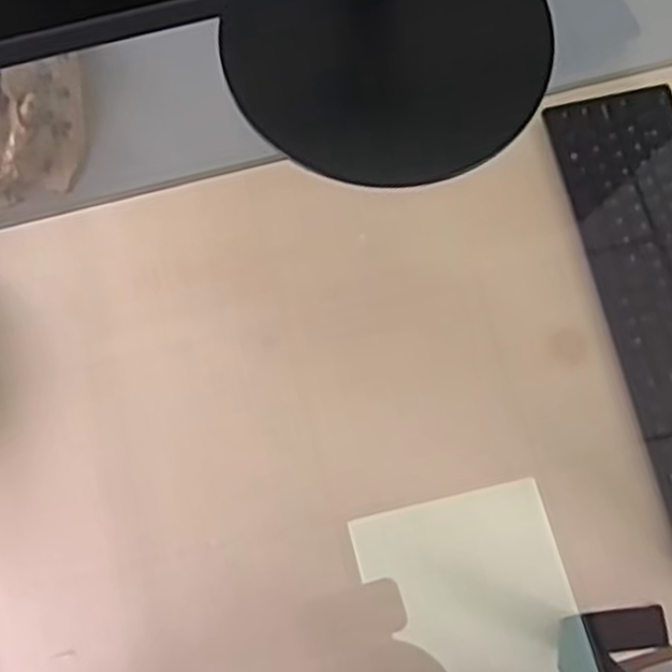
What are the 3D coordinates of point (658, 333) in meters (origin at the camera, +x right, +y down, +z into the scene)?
(0.281, -0.002, 0.743)

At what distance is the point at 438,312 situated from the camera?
787 millimetres

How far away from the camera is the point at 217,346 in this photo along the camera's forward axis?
76.0 cm

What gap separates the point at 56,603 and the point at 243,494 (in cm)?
17.6

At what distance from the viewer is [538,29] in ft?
1.643

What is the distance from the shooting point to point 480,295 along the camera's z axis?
2.582ft

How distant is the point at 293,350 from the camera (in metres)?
0.768

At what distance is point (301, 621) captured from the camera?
71.3cm

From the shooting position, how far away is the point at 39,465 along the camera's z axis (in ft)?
2.359

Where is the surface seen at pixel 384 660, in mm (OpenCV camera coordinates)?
(40, 270, 702)

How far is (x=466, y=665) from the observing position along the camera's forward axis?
68.5cm

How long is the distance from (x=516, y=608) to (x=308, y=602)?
173 millimetres

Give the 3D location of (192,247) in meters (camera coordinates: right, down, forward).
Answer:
(-0.131, -0.081, 0.764)

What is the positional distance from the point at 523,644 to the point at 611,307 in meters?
0.300

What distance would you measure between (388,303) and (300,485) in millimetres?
186

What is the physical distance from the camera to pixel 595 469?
735 millimetres

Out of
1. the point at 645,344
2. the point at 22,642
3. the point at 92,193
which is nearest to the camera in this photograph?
the point at 22,642

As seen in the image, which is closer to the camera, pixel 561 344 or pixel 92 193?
pixel 561 344

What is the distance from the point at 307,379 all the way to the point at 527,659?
0.295 metres

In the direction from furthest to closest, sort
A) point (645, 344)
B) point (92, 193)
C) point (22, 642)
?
point (92, 193) → point (645, 344) → point (22, 642)

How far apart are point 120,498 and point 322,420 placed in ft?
0.620

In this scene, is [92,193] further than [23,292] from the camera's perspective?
Yes

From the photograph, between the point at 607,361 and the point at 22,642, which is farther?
the point at 607,361
